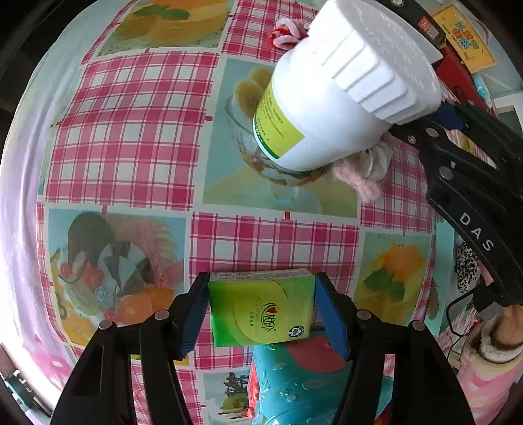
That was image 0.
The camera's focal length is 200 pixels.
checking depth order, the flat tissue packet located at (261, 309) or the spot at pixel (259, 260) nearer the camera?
The flat tissue packet located at (261, 309)
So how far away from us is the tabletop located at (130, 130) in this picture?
Approximately 10.2 cm
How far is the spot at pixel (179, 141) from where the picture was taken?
Approximately 11.3 cm
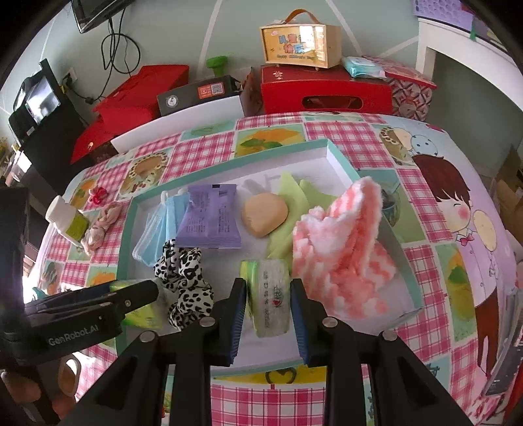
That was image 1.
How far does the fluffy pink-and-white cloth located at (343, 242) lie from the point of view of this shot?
Approximately 12.4 cm
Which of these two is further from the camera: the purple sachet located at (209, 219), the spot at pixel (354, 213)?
The purple sachet located at (209, 219)
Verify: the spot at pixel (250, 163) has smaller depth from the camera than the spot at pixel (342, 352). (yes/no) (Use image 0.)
No
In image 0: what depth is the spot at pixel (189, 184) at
Approximately 11.7 cm
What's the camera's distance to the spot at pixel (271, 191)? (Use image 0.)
Approximately 13.0 cm
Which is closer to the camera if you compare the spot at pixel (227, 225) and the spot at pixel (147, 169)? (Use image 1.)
The spot at pixel (227, 225)
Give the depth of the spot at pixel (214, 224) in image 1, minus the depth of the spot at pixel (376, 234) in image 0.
4.1 cm
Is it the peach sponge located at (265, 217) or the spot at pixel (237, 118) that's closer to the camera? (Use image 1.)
The peach sponge located at (265, 217)
